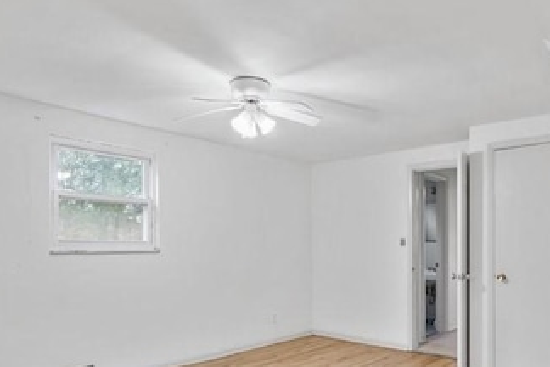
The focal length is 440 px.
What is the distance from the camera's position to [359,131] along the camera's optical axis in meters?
4.38

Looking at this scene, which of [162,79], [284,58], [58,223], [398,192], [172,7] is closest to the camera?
[172,7]

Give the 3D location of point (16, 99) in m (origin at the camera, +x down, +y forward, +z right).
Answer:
(-0.62, 3.86, -1.99)

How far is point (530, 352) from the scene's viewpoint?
3.39m

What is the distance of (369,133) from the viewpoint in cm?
444

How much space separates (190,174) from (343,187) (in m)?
2.03

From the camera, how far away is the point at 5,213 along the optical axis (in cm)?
369

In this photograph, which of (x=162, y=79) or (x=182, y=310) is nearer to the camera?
(x=162, y=79)

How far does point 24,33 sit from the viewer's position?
2672mm

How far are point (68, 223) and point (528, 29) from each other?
378 cm

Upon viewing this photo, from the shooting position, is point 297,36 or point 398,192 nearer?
point 297,36

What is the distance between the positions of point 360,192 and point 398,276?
1191 mm

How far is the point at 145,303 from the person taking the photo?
4349 mm

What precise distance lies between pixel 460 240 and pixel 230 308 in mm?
2704

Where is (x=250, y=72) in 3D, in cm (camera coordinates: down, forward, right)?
(-69, 296, -13)

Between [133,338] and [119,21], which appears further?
[133,338]

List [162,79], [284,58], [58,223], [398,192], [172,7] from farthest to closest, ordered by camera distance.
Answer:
[398,192] > [58,223] > [162,79] > [284,58] > [172,7]

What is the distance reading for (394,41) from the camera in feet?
8.05

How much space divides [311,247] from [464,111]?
10.1 ft

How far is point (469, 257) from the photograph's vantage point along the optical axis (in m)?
3.92

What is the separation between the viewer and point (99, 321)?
13.2 ft

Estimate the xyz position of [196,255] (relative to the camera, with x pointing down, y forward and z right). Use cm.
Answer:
(81, 481, -82)

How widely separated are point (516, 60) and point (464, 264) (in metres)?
1.98
